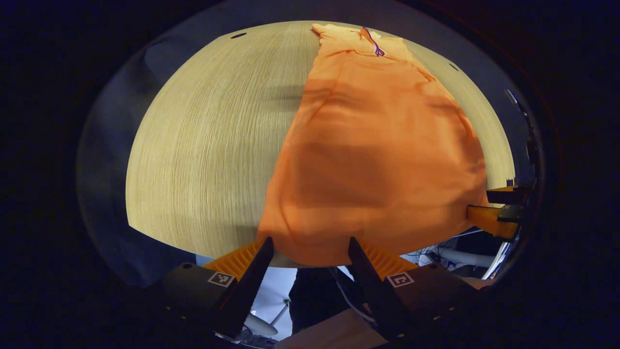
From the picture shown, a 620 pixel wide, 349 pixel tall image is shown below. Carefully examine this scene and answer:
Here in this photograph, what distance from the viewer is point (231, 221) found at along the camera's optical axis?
5.32 inches

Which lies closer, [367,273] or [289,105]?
[367,273]

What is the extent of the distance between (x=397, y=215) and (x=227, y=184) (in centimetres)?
17.5

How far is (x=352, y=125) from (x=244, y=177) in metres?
0.122

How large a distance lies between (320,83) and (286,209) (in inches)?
6.58

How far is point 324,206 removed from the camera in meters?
0.136

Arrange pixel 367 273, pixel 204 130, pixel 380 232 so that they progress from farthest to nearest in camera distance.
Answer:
pixel 204 130 → pixel 380 232 → pixel 367 273

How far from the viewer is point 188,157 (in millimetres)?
147

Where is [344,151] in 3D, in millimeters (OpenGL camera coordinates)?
(33, 28, -142)

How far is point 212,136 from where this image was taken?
151 millimetres

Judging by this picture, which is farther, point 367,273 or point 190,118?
point 190,118

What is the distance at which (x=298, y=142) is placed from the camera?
0.143 meters

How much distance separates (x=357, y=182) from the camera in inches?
5.42

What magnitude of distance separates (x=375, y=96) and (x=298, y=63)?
0.128m

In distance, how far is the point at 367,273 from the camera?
83mm

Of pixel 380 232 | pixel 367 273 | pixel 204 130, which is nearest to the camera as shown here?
pixel 367 273

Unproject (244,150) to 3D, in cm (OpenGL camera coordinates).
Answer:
(-6.7, 3.1, -14.7)

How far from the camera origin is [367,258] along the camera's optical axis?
3.79 inches

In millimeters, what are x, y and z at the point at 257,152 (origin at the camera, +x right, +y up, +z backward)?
(-52, 28, -146)

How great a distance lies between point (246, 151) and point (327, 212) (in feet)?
0.343

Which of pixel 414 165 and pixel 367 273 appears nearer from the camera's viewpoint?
pixel 367 273

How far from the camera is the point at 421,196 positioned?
0.448 feet

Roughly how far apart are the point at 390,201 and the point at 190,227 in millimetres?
222
